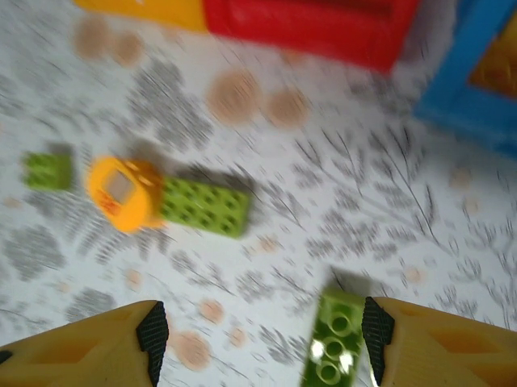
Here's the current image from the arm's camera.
The width of the green plate at (206, 207) is 0.03 m.
Tip to tip, the green plate at (206, 207) measures about 0.07 m.
Looking through the camera, the small green lego at (46, 172) is about 0.26 m away.
Measured point to point, the small green lego at (46, 172) and the green plate at (206, 207) are 0.15 m apart.
